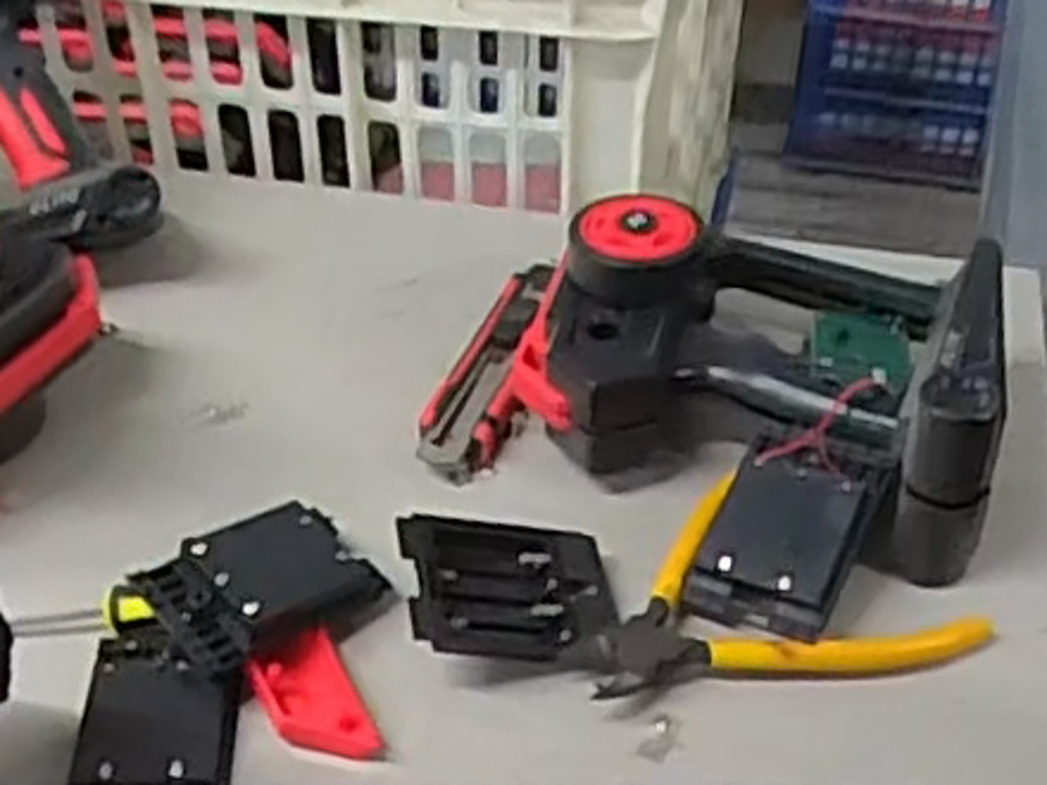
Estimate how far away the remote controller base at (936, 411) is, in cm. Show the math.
Opposite edges: (998, 244), (914, 584)
True size ≈ 14.0 cm
Size in pixels = √((998 − 914)² + (584 − 244)²) = 350 px
Focal length ≈ 1390 px
Depth = focal length × true size / size in pixels = 1390 × 14.0 / 350 = 55.6 cm
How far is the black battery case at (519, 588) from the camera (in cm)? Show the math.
Opposite edges: (409, 598), (617, 619)
True size ≈ 7.7 cm
Size in pixels = √((617 − 409)² + (619 − 598)²) = 209 px
Depth = focal length × true size / size in pixels = 1390 × 7.7 / 209 = 51.2 cm
